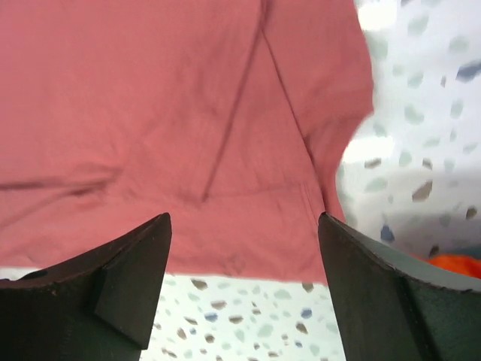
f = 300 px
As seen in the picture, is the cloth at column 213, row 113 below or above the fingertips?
above
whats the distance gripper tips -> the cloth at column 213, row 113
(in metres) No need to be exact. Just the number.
0.14
